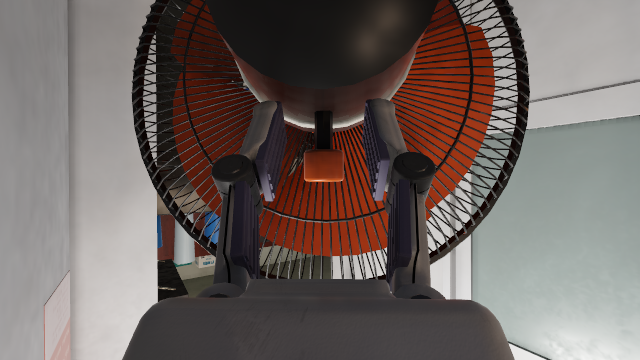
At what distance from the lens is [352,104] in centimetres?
14.9

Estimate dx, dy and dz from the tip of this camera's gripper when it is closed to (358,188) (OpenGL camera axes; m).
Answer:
(0.040, -0.029, -0.174)

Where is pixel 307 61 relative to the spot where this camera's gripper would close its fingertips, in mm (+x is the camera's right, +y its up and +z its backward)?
(-7, 28, 19)

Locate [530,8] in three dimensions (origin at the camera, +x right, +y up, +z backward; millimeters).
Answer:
(735, 599, -990)

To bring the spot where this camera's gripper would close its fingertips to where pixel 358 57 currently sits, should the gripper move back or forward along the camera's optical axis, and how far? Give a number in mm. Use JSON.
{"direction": "back", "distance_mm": 19}

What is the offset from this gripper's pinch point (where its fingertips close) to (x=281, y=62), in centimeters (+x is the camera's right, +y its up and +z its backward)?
(-1.8, 2.9, 1.7)

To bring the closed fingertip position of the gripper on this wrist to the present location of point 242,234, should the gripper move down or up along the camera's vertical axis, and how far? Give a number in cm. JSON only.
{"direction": "down", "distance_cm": 3.6}

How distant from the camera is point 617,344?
81.8 centimetres

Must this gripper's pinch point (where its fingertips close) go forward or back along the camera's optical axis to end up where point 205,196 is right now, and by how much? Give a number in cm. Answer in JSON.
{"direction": "forward", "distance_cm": 17.4}

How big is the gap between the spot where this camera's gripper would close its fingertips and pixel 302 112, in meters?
0.033

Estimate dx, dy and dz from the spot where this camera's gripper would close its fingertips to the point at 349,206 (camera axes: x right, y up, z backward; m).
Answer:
(0.031, -0.049, -0.177)

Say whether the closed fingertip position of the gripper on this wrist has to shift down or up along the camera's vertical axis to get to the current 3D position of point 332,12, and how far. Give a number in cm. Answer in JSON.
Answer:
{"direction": "up", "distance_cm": 4.3}

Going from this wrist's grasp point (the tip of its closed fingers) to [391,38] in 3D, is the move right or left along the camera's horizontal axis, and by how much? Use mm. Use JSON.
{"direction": "right", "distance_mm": 27}

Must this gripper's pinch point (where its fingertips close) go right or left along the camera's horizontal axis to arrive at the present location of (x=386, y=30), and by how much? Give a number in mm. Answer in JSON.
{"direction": "right", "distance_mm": 25}

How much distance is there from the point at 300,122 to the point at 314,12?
0.251ft

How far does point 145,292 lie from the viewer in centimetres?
117.3

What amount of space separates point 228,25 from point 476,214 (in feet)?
0.988

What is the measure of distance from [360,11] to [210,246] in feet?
0.940

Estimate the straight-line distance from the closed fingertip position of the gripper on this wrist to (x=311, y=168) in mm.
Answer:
21

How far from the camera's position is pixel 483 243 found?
3.708ft
